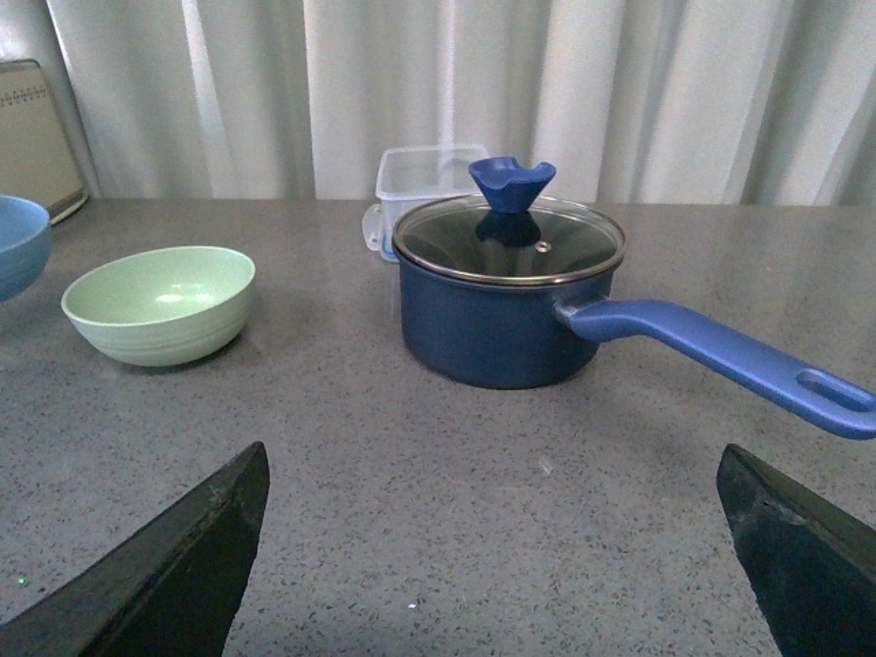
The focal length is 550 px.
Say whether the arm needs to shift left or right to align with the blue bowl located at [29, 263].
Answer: Left!
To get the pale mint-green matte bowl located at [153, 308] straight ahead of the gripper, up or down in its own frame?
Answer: In gripper coordinates, the vertical direction toward the pale mint-green matte bowl located at [153, 308] is down.
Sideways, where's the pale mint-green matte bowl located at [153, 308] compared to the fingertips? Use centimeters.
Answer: For the pale mint-green matte bowl located at [153, 308]: 25.2 cm to the left.
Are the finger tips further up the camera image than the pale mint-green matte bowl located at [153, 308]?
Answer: No.
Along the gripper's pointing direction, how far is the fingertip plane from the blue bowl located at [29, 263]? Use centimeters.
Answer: About 30.1 cm, forward only.
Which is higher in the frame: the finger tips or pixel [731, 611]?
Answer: The finger tips are higher in the frame.
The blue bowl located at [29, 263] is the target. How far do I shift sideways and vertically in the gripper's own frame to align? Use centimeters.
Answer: To line the gripper up with the blue bowl located at [29, 263] in its own frame, it should move 31.6 cm to the left and 8.7 cm down.
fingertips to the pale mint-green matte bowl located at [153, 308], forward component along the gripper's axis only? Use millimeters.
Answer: About 334 mm along the axis.
